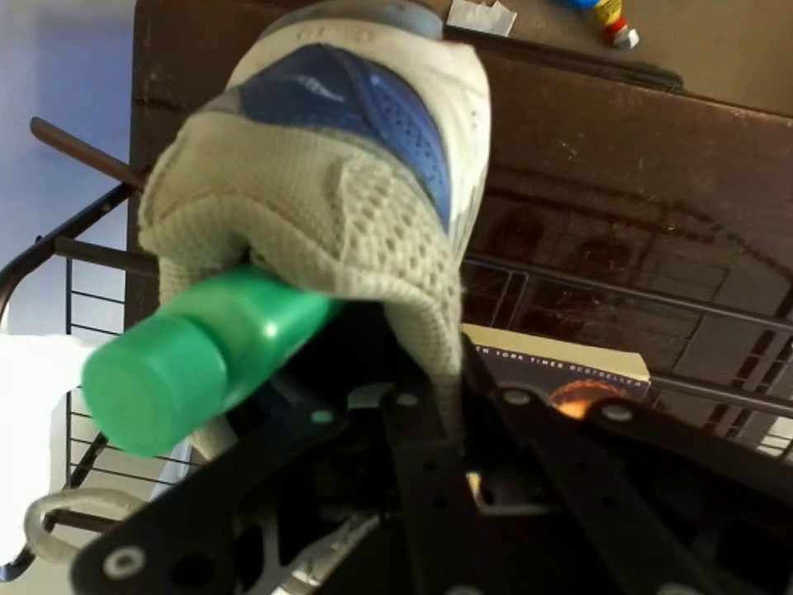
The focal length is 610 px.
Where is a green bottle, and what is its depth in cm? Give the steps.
Location: (182, 366)
Endpoints: (174, 299), (242, 400)
Size in the image = sqrt((242 - 174)^2 + (400 - 299)^2) = 122 px
Real size ≈ 2.3 cm
Depth = focal length * real size / size in the image = 610 * 2.3 / 122 = 11.5 cm
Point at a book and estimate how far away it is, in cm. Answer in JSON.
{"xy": [576, 374], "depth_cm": 42.0}
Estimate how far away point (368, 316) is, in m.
0.147
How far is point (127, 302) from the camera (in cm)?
81.4
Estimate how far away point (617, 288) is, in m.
0.602
